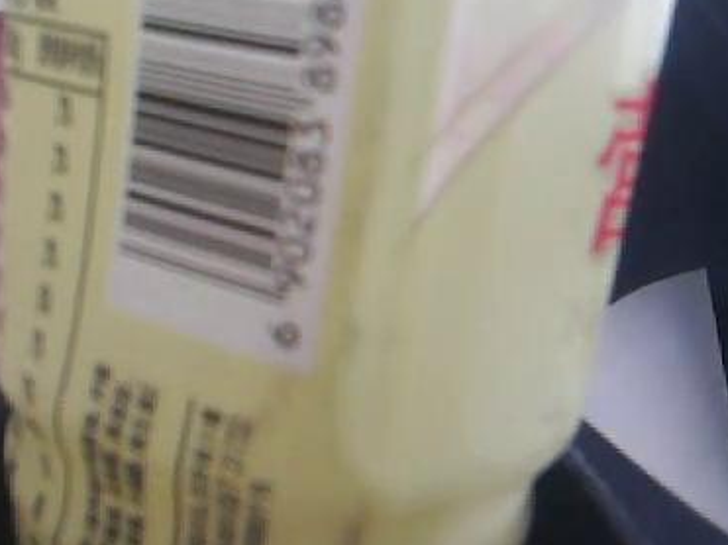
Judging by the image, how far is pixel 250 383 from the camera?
73 millimetres

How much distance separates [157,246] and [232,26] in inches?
0.71

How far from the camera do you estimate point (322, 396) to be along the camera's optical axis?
72mm

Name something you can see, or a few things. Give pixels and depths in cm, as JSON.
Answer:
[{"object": "yellow bottle", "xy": [312, 259], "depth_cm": 6.9}]

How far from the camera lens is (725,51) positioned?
0.348 meters

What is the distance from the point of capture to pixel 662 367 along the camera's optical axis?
541 millimetres

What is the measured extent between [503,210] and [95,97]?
0.106ft

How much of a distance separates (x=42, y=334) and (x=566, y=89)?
46 millimetres

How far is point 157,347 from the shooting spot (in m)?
0.075

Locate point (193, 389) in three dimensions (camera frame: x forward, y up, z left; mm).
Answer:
(75, -9, 13)

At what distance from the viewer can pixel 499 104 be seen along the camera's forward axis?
0.221 ft

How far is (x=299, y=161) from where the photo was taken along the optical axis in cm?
6.8

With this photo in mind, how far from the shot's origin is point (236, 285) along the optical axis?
0.072 m

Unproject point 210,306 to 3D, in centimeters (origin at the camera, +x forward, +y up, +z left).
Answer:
(7.3, -0.3, 1.2)

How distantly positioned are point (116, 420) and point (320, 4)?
0.037 meters
